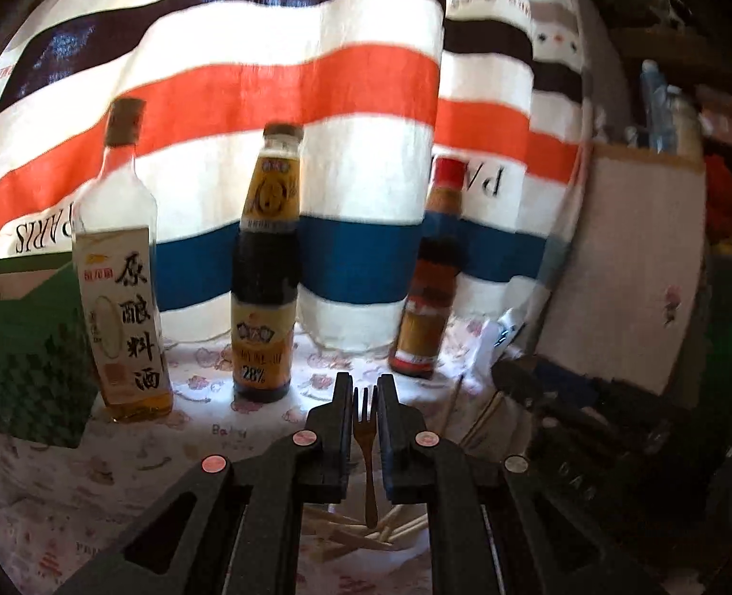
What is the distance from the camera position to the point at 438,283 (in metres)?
0.312

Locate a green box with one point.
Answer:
[28,360]

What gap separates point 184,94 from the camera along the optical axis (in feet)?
0.497

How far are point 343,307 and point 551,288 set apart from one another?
0.903 feet

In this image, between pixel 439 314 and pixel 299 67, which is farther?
pixel 439 314

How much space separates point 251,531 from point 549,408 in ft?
0.398

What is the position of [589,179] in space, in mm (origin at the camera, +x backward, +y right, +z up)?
(-268, 282, 151)

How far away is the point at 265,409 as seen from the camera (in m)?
0.242

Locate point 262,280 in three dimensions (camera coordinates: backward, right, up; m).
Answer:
(-0.219, -0.080, 0.014)

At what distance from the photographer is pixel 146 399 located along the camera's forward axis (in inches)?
7.16

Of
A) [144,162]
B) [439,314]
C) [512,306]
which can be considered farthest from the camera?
[512,306]

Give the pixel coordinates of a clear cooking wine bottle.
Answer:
(124, 293)

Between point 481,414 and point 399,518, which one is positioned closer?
point 399,518

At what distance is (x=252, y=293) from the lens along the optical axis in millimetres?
220

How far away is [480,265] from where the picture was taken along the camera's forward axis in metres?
0.310

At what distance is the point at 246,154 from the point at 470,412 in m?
0.367

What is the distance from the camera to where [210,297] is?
0.236 m

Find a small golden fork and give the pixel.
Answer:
[365,431]

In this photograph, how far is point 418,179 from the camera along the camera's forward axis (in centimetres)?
20.8

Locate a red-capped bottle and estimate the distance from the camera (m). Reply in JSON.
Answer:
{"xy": [432, 274], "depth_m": 0.310}

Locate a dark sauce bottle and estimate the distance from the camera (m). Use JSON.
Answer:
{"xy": [267, 274], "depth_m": 0.219}

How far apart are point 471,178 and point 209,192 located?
0.258 m

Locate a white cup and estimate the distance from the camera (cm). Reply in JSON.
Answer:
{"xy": [401, 556], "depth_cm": 16.0}
